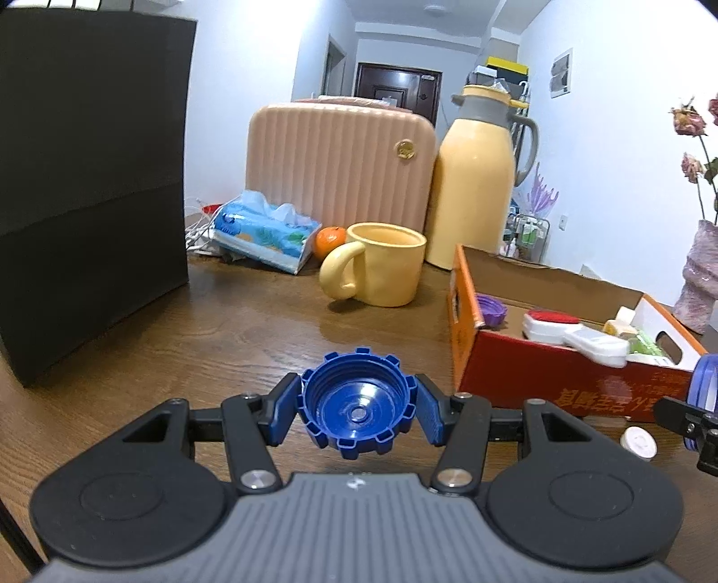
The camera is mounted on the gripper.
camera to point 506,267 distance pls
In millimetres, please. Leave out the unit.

422

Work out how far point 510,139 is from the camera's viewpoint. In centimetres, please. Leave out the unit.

46.8

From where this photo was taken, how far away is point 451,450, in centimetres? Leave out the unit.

7.2

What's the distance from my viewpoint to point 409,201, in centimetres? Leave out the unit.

49.8

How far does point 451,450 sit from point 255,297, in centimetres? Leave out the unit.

34.2

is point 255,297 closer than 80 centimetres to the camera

yes

